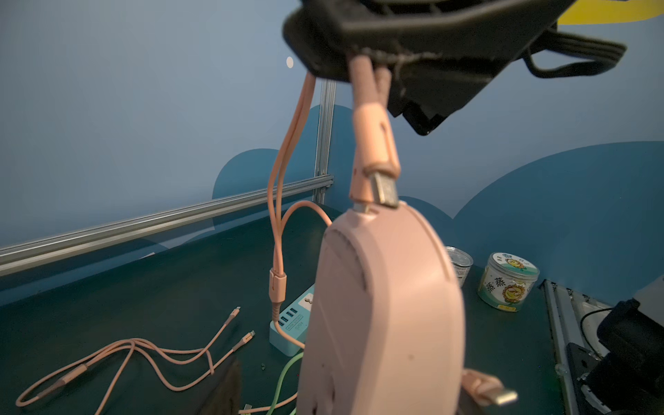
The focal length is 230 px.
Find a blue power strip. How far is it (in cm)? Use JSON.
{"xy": [294, 317], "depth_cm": 34.5}
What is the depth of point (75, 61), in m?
0.350
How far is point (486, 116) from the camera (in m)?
0.551
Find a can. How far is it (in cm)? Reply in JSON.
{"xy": [510, 275], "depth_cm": 43.8}
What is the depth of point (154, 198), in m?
0.485
